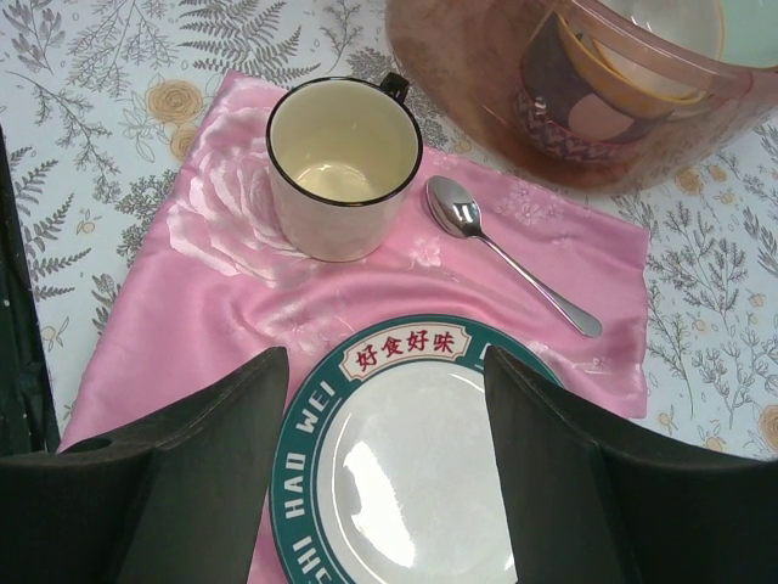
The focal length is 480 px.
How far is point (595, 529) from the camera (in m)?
0.07
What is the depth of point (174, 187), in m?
0.31
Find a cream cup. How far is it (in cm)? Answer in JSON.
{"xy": [344, 139], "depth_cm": 32.3}
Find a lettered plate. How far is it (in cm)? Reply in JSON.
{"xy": [384, 487], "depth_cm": 28.4}
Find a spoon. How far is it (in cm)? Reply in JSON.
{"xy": [455, 209], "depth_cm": 35.0}
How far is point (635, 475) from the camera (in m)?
0.06
